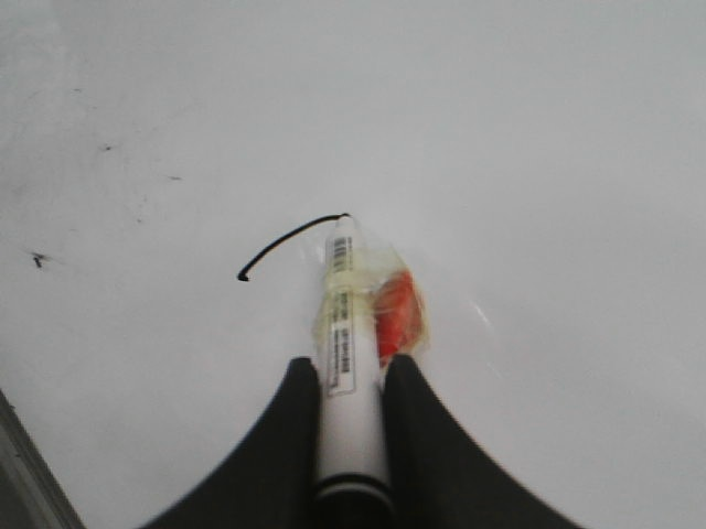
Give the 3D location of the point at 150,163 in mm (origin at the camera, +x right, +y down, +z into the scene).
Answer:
(-102, -44, 269)

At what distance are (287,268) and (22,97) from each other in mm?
225

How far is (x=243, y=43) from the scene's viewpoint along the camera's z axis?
25.8 cm

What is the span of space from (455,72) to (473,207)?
0.055 metres

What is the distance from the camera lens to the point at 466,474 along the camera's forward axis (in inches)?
2.88

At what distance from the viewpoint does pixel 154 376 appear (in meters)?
0.240

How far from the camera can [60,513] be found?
0.799ft

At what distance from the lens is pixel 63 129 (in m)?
0.304

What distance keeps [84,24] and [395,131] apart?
0.218 m

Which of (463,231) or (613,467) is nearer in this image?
(613,467)

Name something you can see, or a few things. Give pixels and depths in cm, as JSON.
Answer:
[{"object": "white marker", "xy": [344, 321], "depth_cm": 11.9}]

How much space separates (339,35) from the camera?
0.235 m

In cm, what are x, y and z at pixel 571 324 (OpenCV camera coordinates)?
(6.8, 2.3, 17.2)

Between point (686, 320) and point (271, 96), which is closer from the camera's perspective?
point (686, 320)

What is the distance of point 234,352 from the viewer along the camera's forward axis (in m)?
0.225

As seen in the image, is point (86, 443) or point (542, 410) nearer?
point (542, 410)

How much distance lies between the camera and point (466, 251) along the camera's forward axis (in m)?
0.191

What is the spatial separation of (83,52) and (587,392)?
31.0 centimetres
